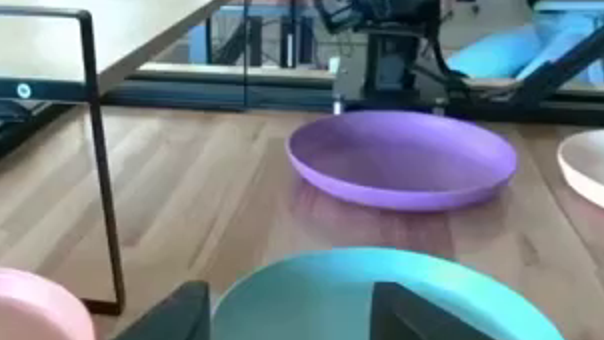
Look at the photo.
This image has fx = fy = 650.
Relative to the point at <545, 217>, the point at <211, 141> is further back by 0.14 meters.
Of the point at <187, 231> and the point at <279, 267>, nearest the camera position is the point at <279, 267>.
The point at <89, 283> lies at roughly 0.41 meters from the camera.
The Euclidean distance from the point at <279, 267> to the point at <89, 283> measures 0.13 meters.
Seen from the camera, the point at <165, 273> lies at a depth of 0.43 meters.
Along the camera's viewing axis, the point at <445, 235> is 0.49 meters out.
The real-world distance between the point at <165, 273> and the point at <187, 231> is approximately 0.06 meters.
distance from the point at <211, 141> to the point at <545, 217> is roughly 0.32 meters
